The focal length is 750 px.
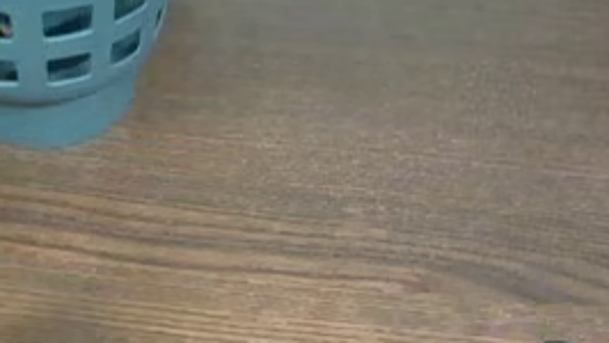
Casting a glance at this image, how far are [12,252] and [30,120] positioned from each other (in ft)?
0.180

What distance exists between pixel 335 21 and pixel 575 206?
0.147m

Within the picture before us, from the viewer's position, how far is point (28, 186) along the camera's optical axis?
0.288 meters

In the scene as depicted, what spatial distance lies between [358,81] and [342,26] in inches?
1.70

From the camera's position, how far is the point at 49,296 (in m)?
0.258

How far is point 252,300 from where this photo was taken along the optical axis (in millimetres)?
273

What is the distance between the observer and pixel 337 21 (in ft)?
1.305

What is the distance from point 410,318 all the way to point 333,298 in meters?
0.028

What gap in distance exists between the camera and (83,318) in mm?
255

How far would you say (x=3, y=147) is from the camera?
300 mm

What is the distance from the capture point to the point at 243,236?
291 mm

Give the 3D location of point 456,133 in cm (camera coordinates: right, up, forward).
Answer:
(6.6, 1.8, 35.3)

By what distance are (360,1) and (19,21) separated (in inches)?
8.78

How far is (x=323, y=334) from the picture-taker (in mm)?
269

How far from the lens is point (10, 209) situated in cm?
27.9

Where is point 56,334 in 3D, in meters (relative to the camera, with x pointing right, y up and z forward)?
(-0.085, -0.056, 0.249)

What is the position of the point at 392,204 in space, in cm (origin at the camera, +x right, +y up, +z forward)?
(3.4, -1.3, 31.6)

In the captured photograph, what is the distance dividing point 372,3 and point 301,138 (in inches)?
4.67
